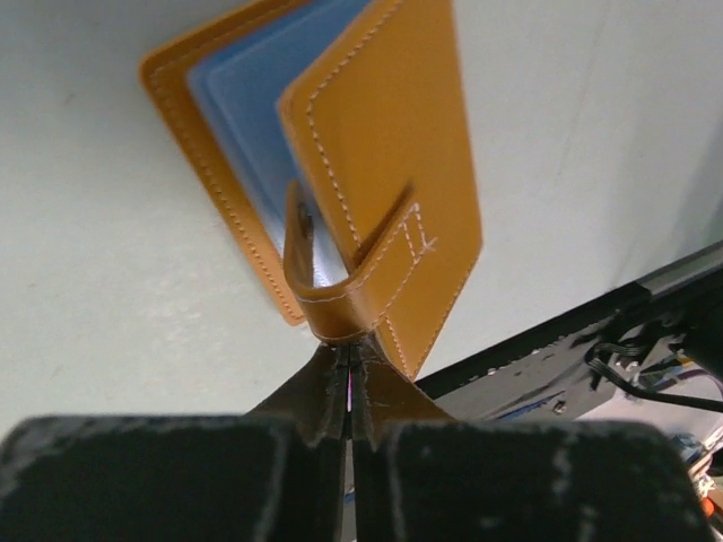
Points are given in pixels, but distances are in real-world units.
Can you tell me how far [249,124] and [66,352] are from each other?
0.093 meters

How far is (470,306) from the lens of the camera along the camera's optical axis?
0.773 feet

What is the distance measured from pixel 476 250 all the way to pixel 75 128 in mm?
128

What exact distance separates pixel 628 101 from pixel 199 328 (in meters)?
0.192

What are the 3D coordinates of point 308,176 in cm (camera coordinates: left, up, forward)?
(1.0, 1.8, 9.1)

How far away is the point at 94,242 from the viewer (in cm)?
13.2

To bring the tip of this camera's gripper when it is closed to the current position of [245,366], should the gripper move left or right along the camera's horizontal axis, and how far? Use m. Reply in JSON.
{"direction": "left", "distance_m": 0.042}

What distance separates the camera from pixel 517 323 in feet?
0.872

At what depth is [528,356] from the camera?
0.951 ft

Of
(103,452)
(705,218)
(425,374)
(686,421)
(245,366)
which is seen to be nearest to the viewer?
(103,452)

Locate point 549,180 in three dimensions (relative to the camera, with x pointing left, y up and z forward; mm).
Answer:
(-80, 39, 207)

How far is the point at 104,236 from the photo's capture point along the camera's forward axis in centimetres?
13.2

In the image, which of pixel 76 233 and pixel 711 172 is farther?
pixel 711 172

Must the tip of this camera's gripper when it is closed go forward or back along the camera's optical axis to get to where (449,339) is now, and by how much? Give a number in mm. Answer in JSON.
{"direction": "forward", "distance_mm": 94}

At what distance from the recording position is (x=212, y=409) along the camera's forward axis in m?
0.190

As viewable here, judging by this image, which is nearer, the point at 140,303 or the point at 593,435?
the point at 593,435

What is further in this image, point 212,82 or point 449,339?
point 449,339

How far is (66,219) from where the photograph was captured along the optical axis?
125 millimetres

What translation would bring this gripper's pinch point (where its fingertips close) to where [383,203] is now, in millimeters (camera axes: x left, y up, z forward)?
(-8, 35, -38)

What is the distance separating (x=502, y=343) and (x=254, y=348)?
0.149 m

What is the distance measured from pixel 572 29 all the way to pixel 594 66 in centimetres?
2.2

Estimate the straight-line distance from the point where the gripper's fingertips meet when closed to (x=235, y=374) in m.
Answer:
0.064

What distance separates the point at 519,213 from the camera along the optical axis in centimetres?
21.1

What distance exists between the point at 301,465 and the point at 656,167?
0.844ft

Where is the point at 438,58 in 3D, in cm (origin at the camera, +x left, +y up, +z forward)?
(-1.9, 5.4, 12.2)

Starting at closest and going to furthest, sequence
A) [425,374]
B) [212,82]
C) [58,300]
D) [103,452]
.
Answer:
[103,452]
[212,82]
[58,300]
[425,374]

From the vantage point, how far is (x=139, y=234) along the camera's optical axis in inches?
5.38
